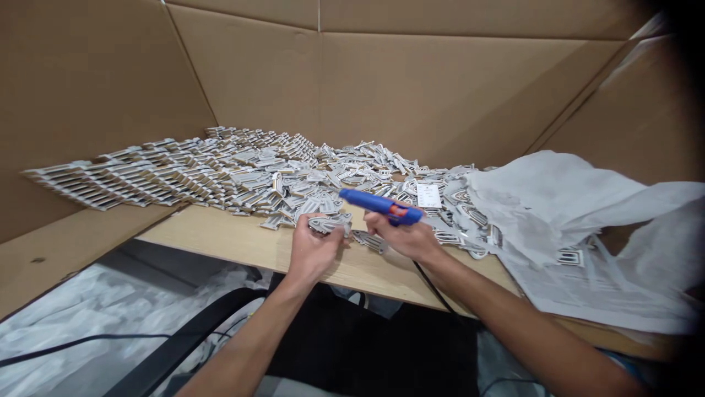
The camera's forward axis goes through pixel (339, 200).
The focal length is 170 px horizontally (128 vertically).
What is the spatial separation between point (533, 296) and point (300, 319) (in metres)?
0.448

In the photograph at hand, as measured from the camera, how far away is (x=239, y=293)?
36.1 cm

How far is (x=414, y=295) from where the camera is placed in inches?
10.06

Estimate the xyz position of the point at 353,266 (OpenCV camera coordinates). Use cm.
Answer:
(2.3, 14.5, 28.9)

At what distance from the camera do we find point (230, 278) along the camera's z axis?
0.813 metres

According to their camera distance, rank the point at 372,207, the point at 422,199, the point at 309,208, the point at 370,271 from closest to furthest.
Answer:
the point at 372,207, the point at 370,271, the point at 309,208, the point at 422,199

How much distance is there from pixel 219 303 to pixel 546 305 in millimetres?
524

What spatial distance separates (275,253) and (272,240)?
0.107 ft

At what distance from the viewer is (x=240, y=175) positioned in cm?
35.7

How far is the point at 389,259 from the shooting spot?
1.008 feet

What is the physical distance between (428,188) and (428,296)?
0.298 metres

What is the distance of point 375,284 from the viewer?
0.264 metres

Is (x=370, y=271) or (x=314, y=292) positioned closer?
(x=370, y=271)

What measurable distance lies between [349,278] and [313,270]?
76 mm

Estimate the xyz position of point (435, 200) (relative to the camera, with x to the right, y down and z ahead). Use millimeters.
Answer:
(222, 1, 404)

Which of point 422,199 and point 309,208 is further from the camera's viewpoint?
point 422,199

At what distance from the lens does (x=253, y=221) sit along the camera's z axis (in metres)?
0.353

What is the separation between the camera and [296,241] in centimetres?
26.2

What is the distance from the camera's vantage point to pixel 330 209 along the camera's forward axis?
35.7cm

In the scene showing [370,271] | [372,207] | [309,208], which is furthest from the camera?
[309,208]

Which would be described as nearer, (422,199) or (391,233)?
(391,233)

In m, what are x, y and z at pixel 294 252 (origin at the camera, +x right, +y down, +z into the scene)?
(-0.064, 0.100, 0.251)

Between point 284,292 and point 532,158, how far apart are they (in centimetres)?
62.9
